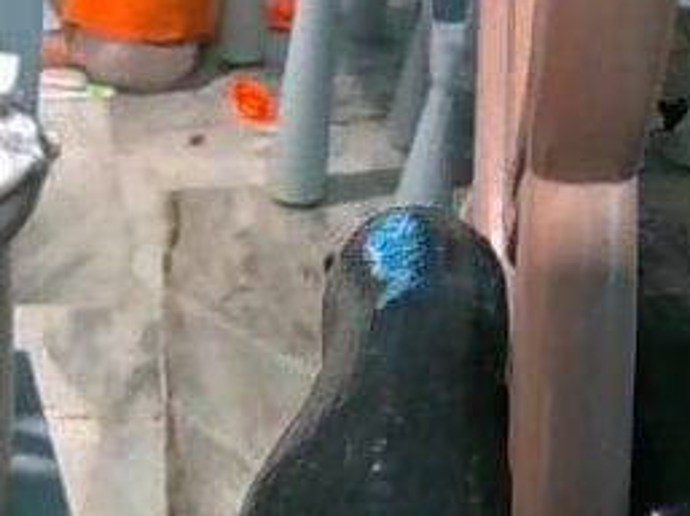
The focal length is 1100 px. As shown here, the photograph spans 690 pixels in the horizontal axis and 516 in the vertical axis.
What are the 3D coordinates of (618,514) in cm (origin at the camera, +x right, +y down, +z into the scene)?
(1.5, 1.4, 6.0)

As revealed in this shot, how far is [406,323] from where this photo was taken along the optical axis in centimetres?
7.2

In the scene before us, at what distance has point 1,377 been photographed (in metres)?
0.612

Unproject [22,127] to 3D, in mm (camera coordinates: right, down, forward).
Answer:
(-160, -66, 557)

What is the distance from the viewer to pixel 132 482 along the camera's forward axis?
120.7 centimetres

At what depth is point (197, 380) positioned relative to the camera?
133.5 centimetres

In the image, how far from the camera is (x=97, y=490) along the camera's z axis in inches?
46.96

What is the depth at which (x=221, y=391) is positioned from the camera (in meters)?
1.326

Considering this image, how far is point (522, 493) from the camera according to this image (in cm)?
6.1

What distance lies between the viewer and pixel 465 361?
69 millimetres

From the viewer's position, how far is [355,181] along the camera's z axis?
1699 mm

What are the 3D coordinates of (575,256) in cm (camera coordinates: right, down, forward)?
(1.2, 0.0, 5.7)
